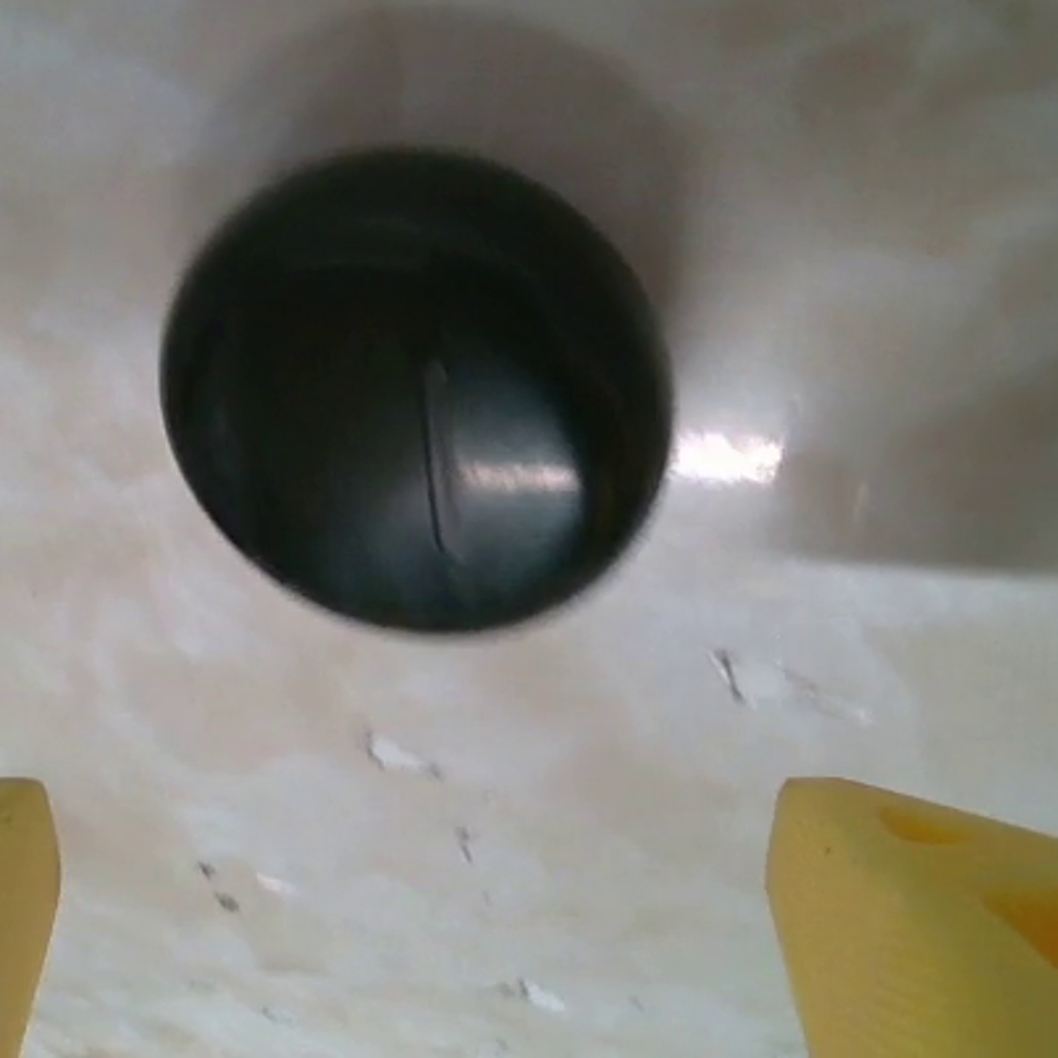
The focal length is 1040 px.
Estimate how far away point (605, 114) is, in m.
0.091
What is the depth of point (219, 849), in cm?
16.8
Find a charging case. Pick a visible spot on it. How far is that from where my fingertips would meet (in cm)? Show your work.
Where the fingertips would meet: at (414, 829), depth ≈ 9.3 cm
Charging case: at (413, 389), depth ≈ 8.9 cm
Forward = object depth - fingertip depth = 8.9 - 9.3 = -0.4 cm
Right of the fingertips ≈ 0.0 cm
Down from the fingertips ≈ -4.0 cm
Total distance = √(forward² + right² + down²) = √((-0.4)² + 0.0² + (-4.0)²) = 4.0 cm
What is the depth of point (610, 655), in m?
0.123
